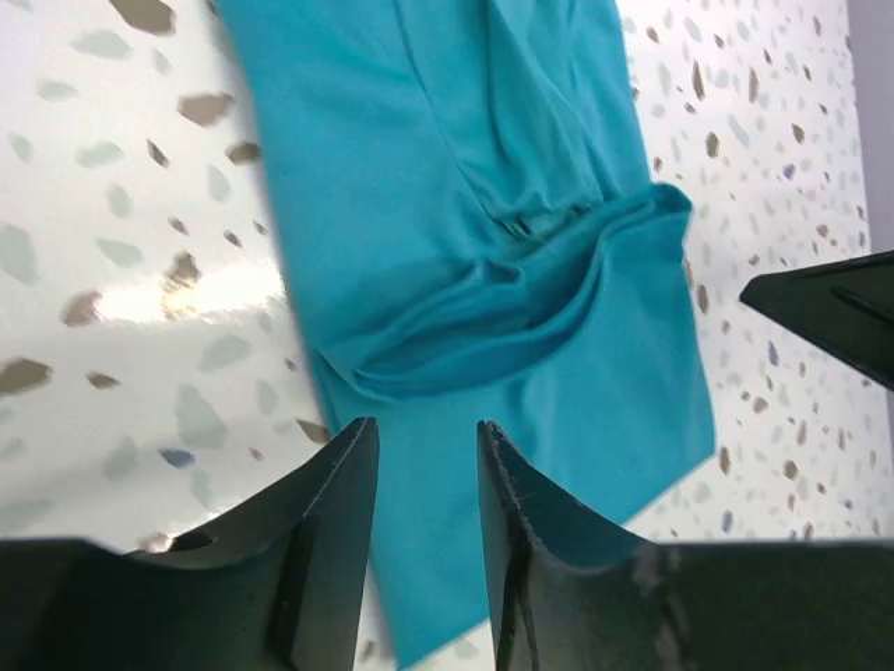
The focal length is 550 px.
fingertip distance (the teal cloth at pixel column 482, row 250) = 141 mm
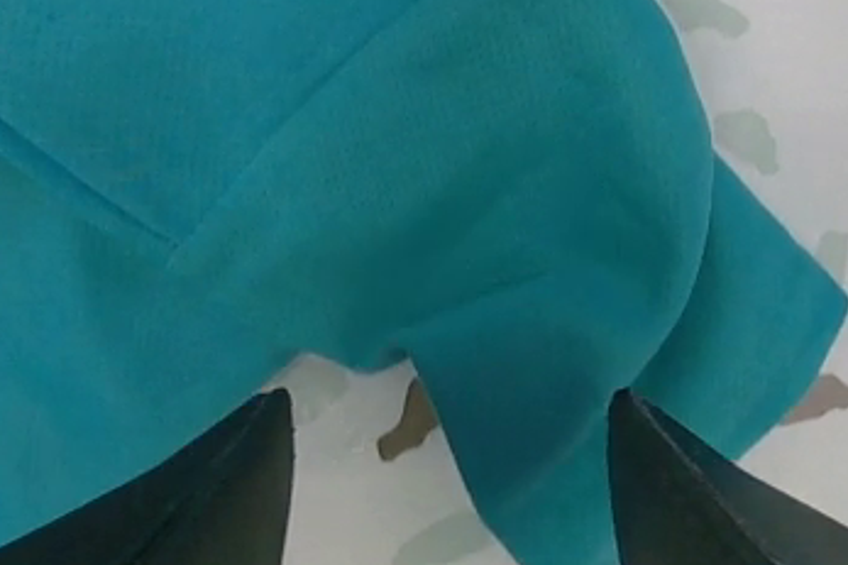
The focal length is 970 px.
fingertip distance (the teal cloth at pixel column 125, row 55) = 79 mm
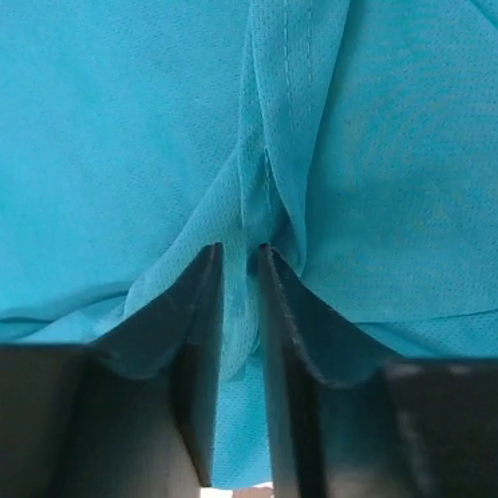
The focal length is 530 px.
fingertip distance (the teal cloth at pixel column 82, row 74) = 79 mm
